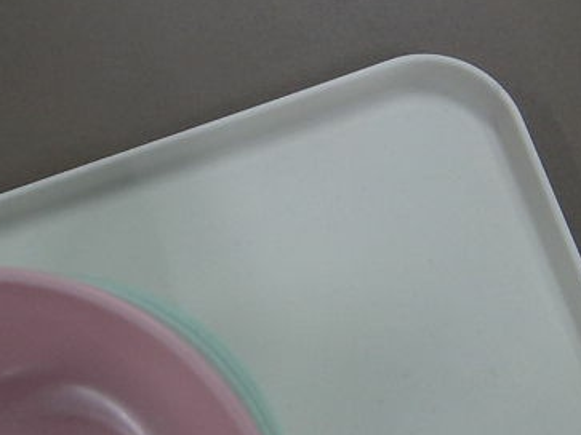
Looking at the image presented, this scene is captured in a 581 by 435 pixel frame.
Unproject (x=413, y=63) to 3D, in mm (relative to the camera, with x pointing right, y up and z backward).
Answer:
(43, 55, -265)

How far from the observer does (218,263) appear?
0.860 feet

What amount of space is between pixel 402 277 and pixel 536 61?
93mm

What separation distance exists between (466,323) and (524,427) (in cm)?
3.8

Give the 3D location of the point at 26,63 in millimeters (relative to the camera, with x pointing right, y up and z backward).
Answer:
(-100, 59, -272)

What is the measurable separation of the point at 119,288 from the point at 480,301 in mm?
126

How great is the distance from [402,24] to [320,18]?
0.030 m

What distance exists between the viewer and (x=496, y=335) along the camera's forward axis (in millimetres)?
260

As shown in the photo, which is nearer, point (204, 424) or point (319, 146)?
point (204, 424)

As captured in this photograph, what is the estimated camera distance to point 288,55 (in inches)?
10.75

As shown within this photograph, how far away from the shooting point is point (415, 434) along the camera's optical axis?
0.838 feet

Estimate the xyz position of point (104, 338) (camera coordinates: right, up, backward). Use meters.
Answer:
(-0.055, -0.036, -0.216)

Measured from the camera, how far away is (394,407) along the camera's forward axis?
0.841 ft

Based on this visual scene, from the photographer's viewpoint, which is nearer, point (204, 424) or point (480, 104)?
point (204, 424)

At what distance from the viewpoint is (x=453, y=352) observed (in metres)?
0.259

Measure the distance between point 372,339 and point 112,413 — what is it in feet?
0.297

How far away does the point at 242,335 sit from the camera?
259 millimetres

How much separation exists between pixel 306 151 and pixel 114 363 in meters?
0.101

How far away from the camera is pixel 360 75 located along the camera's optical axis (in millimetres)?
265

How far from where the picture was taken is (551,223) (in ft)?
0.853

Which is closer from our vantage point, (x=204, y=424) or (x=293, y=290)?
(x=204, y=424)
